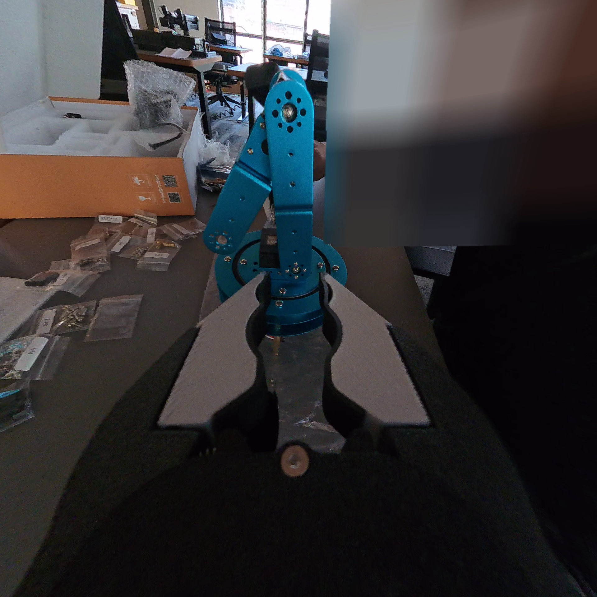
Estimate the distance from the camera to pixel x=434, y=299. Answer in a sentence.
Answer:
Pixel x=434, y=299 sits about 568 millimeters away.
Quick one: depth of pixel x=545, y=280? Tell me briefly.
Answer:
Maybe 223 millimeters.
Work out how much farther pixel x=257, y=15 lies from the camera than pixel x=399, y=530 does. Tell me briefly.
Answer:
Roughly 4481 millimeters.
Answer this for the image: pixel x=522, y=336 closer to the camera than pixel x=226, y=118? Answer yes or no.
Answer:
yes
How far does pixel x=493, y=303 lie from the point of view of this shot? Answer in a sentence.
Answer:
The depth is 273 millimeters.
